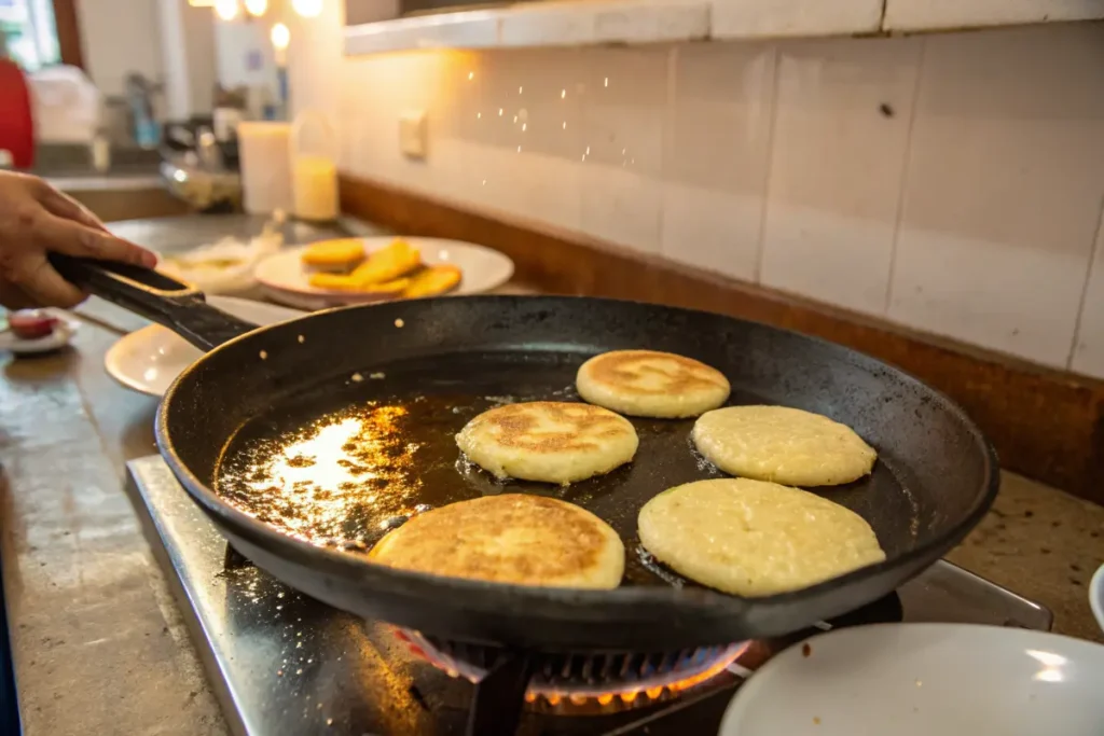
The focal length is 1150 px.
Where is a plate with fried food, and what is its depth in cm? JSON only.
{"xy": [378, 271], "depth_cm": 113.3}
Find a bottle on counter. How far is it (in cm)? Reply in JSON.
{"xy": [314, 168], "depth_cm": 157.1}
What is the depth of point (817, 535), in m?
0.68
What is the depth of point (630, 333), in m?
0.93
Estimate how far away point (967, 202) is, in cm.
80.6
